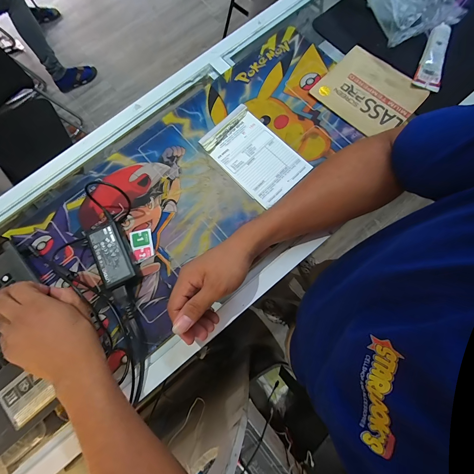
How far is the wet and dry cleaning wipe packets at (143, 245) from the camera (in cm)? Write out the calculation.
Endpoints: (134, 231), (141, 262)
Real size ≈ 5.0 cm
Size in pixels = √((141 − 134)² + (262 − 231)²) = 32 px
Focal length ≈ 250 px
Distance from the camera = focal length × real size ÷ size in pixels = 250 × 5.0 ÷ 32 = 39.1 cm
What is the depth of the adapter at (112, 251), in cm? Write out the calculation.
Endpoints: (100, 227), (123, 284)
Real size ≈ 9.3 cm
Size in pixels = √((123 − 100)² + (284 − 227)²) = 61 px
Distance from the camera = focal length × real size ÷ size in pixels = 250 × 9.3 ÷ 61 = 38.1 cm
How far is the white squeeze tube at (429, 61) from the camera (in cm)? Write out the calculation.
Endpoints: (446, 24), (424, 89)
Real size ≈ 12.1 cm
Size in pixels = √((446 − 424)² + (89 − 24)²) = 69 px
Distance from the camera = focal length × real size ÷ size in pixels = 250 × 12.1 ÷ 69 = 43.8 cm
